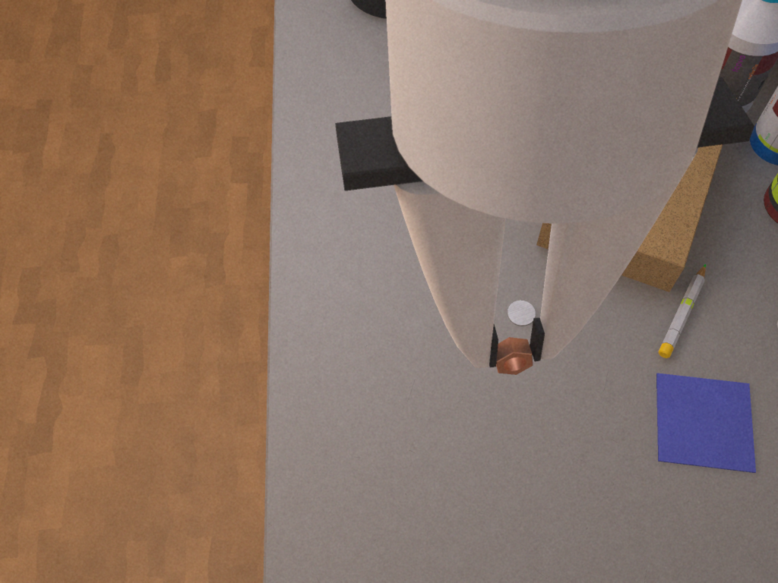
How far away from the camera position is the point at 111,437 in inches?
54.58

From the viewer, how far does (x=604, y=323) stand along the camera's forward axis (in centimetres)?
66.1

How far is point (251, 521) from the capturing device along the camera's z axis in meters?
1.319

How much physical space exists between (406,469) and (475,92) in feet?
1.546

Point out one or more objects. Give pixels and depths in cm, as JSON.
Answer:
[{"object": "nut", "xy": [513, 356], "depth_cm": 29.1}, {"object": "tile", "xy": [704, 423], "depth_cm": 61.9}]

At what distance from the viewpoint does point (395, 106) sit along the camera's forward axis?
20.1 centimetres

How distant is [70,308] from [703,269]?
117.3cm

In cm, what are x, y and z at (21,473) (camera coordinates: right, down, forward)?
(-60.1, 29.8, 136.0)

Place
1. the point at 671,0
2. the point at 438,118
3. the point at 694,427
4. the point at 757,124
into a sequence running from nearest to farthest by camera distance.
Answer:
the point at 671,0 < the point at 438,118 < the point at 694,427 < the point at 757,124

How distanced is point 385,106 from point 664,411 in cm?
36.5

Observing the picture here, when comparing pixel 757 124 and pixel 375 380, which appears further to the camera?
pixel 757 124

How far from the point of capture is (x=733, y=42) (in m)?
0.682

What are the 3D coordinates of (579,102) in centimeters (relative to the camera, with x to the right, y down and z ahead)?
(3.8, -3.7, 16.5)

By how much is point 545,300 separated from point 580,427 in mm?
371

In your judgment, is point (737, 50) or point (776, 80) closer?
point (737, 50)

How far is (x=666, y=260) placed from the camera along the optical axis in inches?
25.17

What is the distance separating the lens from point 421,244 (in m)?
0.230

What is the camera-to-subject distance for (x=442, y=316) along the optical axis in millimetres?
264
